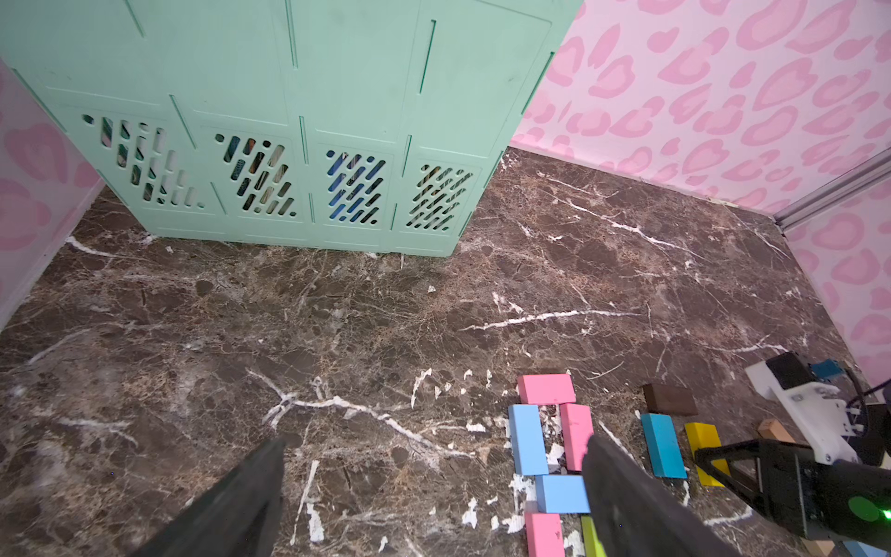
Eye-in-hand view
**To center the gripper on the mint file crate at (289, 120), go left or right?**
Left for the mint file crate at (289, 120).

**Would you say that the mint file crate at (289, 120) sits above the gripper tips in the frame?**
Yes.

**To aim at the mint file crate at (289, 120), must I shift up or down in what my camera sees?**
It has to go up to point at the mint file crate at (289, 120).

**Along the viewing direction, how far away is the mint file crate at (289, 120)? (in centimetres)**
It's 22.9 cm away.

